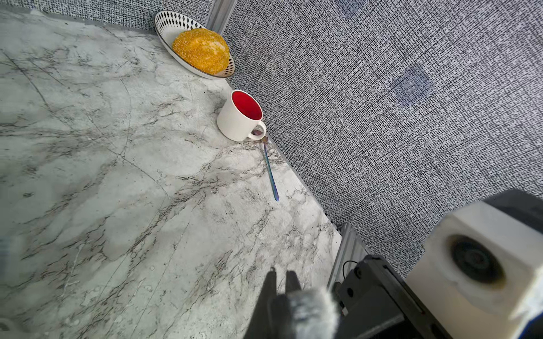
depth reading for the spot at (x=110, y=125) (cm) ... 29.8
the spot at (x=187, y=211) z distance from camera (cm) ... 31.2
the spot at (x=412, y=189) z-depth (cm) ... 50.4
